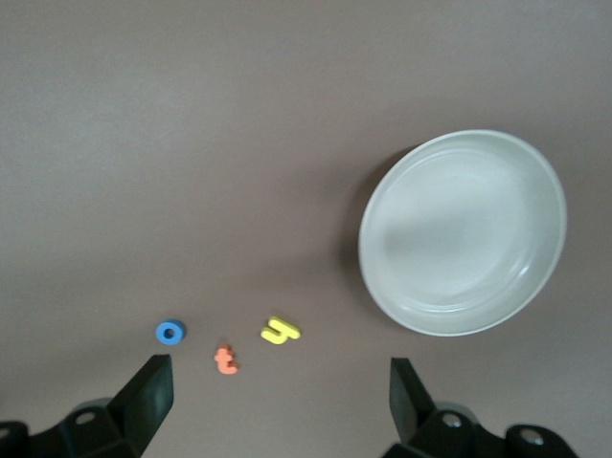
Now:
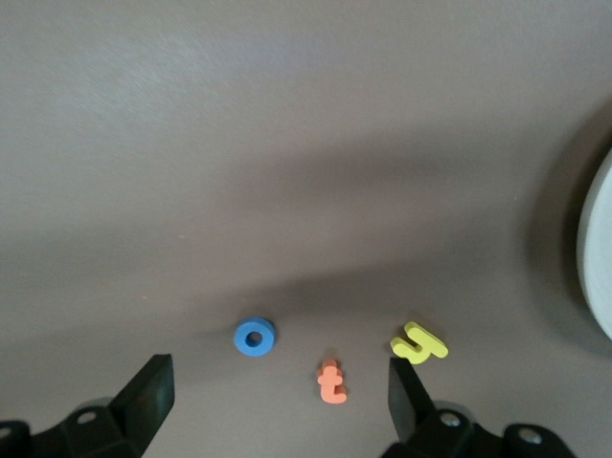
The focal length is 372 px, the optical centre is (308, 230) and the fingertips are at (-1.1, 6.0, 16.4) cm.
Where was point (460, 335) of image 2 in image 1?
[306, 322]
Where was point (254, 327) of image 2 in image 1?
[169, 325]
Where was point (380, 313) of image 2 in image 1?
[253, 311]
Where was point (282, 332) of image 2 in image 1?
[188, 328]
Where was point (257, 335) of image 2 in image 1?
[171, 330]
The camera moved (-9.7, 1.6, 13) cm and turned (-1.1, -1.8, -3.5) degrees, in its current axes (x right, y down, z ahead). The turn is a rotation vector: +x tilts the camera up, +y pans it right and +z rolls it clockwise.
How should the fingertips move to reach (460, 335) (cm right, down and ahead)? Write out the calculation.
Match in image 1: (306, 322)
Lens distortion: small
Corrected for the turn = (306, 322) rotated by (1.1, 1.8, 3.5) degrees = (312, 315)
Parallax in x = 312 - 460 = -148 px
Pixels from centre = 312 - 308 = 4 px
Depth = (focal length × move right - pixels from centre × move ahead) / parallax = (372 × (-9.7) - 4 × 13) / (-148) = (-3608.4 - 52) / (-148) = -3660.4 / (-148) = 24.7 cm
Right of the camera = (x - centre x) × depth / focal length = (460 - 308) × 24.7 / 372 = 10.1 cm
Down from the camera = (y - centre y) × depth / focal length = (335 - 230) × 24.7 / 372 = 7.0 cm
Offset = (right, down, depth) - fingertips = (10.1, 7.0, 24.7) - (-1.1, 6.0, 16.4) = (11.2, 1.0, 8.3) cm
Would the fingertips close on that exact spot? no
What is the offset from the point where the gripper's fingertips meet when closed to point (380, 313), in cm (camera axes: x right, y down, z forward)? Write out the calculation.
Match in image 1: (253, 311)
Lens distortion: small
Corrected for the turn = (253, 311) rotated by (1.1, 1.8, 3.5) degrees = (260, 300)
Parallax in x = 260 - 380 = -120 px
Pixels from centre = 260 - 308 = -48 px
Depth = (focal length × move right - pixels from centre × move ahead) / parallax = (372 × (-9.7) - (-48) × 13) / (-120) = (-3608.4 - (-624)) / (-120) = -2984.4 / (-120) = 24.9 cm
Right of the camera = (x - centre x) × depth / focal length = (380 - 308) × 24.9 / 372 = 4.8 cm
Down from the camera = (y - centre y) × depth / focal length = (313 - 230) × 24.9 / 372 = 5.6 cm
Offset = (right, down, depth) - fingertips = (4.8, 5.6, 24.9) - (-1.1, 6.0, 16.4) = (5.9, -0.4, 8.5) cm
Would the fingertips close on that exact spot? no
